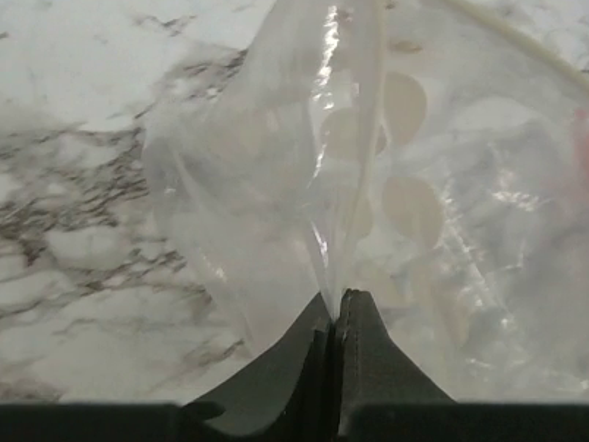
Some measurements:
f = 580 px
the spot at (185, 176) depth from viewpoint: 13 in
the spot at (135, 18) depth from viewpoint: 13 in
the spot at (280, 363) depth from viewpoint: 4 in
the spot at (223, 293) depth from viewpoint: 13 in
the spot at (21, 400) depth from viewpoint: 11 in
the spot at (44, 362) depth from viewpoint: 12 in
